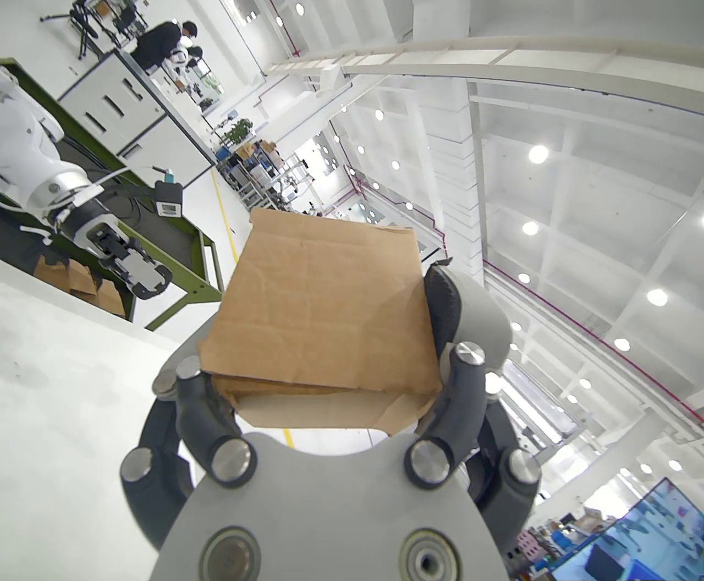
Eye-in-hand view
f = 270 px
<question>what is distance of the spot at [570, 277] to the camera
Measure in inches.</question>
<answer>Close to 175.8 inches.</answer>
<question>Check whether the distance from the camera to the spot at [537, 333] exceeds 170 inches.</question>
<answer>Yes</answer>
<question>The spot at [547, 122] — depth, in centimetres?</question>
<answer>About 330.7 centimetres.</answer>
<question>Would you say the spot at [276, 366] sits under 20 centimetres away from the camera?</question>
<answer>Yes</answer>
